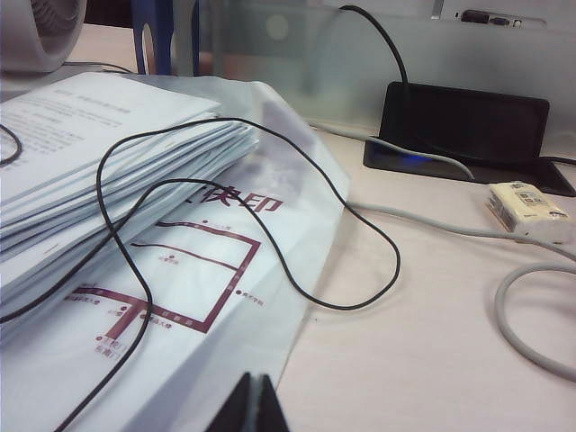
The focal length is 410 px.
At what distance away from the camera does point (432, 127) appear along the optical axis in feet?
1.941

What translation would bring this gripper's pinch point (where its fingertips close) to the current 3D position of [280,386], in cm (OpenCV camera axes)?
(0.0, 6.7, 15.9)

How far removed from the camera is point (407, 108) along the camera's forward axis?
59.5 cm

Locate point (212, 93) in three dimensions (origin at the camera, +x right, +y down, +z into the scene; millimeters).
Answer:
(-98, -147, 486)

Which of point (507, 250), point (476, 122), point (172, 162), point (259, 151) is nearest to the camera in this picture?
point (172, 162)

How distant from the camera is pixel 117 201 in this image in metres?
0.297

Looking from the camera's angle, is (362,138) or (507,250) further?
(362,138)

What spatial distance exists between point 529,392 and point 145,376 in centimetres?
23.7

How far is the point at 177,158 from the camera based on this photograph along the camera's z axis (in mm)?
346

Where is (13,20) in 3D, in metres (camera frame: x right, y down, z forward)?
(-0.345, -0.240, 0.495)

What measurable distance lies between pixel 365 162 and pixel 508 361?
318 millimetres

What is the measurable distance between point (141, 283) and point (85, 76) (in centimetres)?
33.2

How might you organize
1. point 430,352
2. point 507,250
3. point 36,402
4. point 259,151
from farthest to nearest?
point 259,151 > point 507,250 > point 430,352 > point 36,402

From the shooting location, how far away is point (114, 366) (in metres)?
0.228

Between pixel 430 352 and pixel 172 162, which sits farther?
pixel 172 162

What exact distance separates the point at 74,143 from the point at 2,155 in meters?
0.051

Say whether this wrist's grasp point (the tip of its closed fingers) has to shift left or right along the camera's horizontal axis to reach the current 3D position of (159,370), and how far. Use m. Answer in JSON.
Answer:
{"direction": "left", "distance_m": 0.068}

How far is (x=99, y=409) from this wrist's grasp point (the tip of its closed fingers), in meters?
0.161

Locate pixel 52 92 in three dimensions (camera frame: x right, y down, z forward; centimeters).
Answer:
(-25.9, -13.3, 43.8)

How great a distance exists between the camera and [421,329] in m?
0.302

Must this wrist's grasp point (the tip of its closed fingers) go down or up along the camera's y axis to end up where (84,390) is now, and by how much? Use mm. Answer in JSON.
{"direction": "down", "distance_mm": 53}

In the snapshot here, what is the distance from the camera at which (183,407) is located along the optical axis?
0.227 m

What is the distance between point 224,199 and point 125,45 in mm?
698

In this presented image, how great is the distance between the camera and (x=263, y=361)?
0.262 m

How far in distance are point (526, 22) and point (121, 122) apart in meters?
0.646

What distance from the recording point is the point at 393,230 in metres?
0.411

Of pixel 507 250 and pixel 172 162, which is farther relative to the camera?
pixel 507 250
